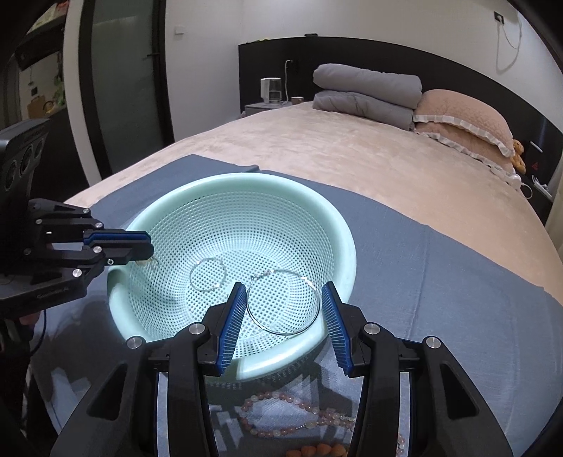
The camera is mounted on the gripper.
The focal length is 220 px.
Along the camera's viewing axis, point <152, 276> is 7.6 in out.
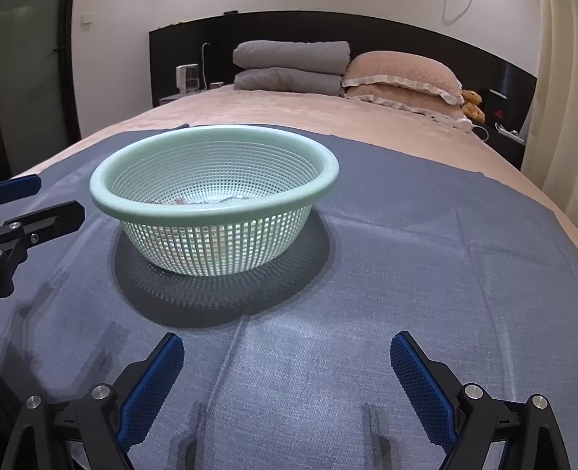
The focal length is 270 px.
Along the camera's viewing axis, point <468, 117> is 49.2 in out.
